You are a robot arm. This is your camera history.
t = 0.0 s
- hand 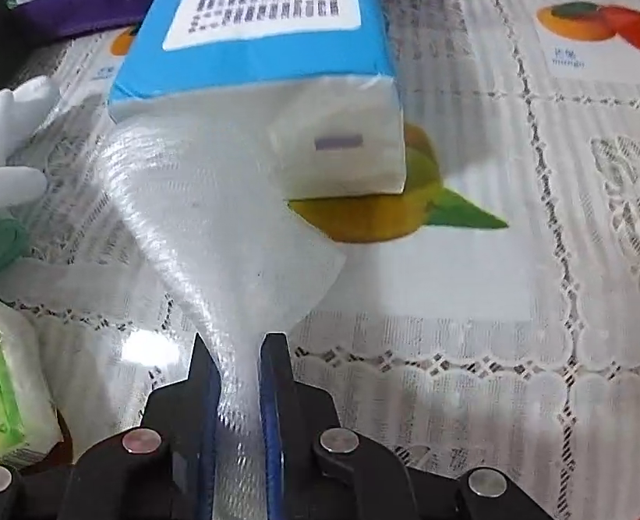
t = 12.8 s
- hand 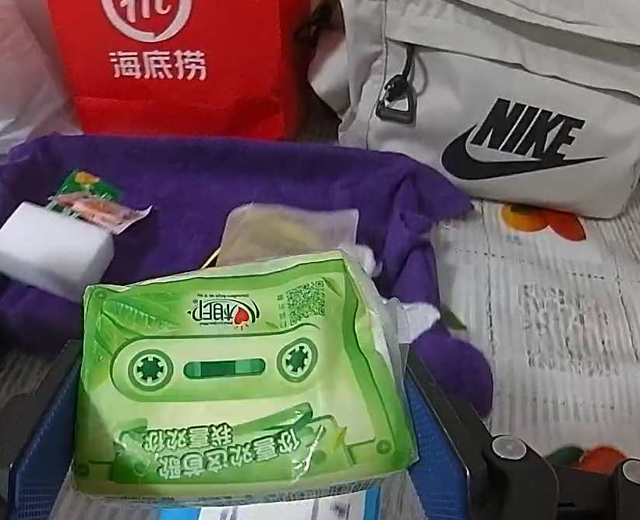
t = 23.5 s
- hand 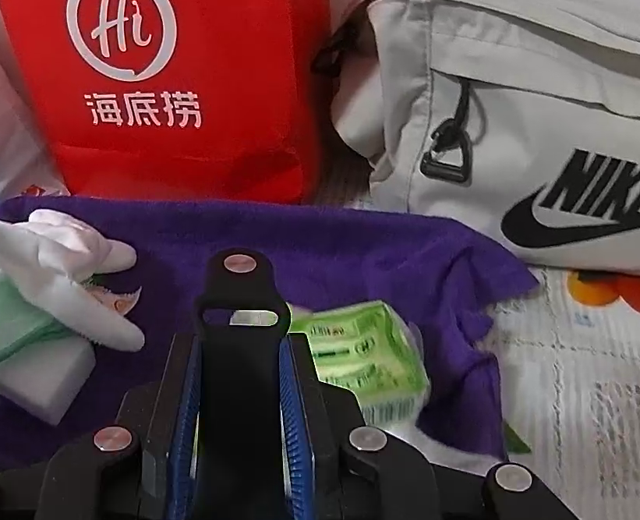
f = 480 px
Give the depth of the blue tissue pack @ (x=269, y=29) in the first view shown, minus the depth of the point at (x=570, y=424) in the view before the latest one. -12.6 cm
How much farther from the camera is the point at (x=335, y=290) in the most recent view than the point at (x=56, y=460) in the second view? 22.3 cm
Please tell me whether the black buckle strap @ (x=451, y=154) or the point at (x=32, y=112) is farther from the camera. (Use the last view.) the point at (x=32, y=112)
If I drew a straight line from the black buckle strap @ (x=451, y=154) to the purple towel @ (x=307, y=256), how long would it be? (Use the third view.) 11.4 cm
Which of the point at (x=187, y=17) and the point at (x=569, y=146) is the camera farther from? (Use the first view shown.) the point at (x=569, y=146)
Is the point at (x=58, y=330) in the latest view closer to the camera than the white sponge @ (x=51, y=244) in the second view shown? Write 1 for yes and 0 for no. 1
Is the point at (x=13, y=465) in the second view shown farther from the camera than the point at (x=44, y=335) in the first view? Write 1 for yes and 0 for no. 0
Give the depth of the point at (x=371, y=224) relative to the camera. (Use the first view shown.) 16.0 cm
